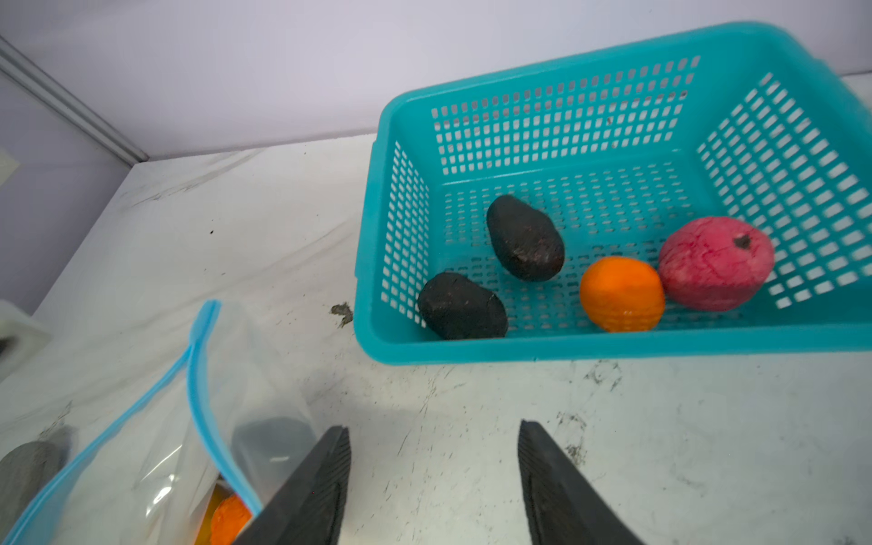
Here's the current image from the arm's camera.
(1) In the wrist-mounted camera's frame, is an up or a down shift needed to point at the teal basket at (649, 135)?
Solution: up
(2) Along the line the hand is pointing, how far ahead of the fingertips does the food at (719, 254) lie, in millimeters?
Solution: ~138 millimeters
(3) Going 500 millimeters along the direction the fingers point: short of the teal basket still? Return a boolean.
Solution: false
